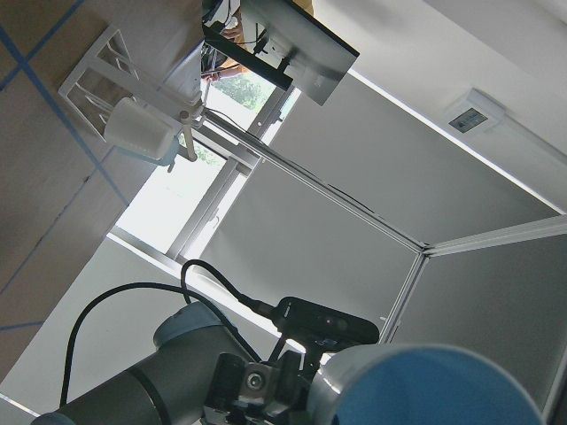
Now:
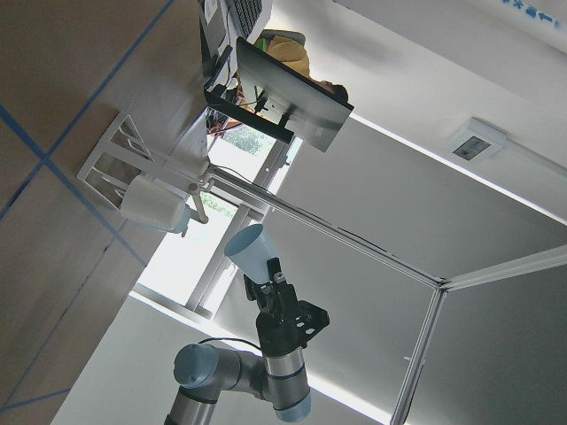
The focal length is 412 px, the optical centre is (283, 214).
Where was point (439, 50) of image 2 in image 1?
[449, 12]
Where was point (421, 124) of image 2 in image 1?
[420, 91]
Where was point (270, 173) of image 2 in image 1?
[262, 128]
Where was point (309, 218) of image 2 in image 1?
[300, 172]
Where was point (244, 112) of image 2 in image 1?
[243, 52]
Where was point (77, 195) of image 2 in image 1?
[58, 113]
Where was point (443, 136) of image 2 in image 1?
[441, 105]
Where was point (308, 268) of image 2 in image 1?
[292, 227]
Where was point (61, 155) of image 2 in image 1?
[41, 62]
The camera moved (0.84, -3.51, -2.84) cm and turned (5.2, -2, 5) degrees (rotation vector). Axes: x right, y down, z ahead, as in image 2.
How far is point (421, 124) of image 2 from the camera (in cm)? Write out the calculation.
Match in image 1: (420, 91)
Lens distortion: small
Corrected for the turn = (420, 91) rotated by (-5.2, 2, -5) degrees = (423, 118)
Shift in y = 118 − 124 = -6 px, too small to triangulate
Depth by eye ≈ 273.0 cm
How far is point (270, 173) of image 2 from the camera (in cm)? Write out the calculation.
Match in image 1: (262, 128)
Lens distortion: small
Corrected for the turn = (262, 128) rotated by (-5.2, 2, -5) degrees = (271, 168)
Shift in y = 168 − 173 = -5 px, too small to triangulate
Depth by eye ≈ 298.0 cm
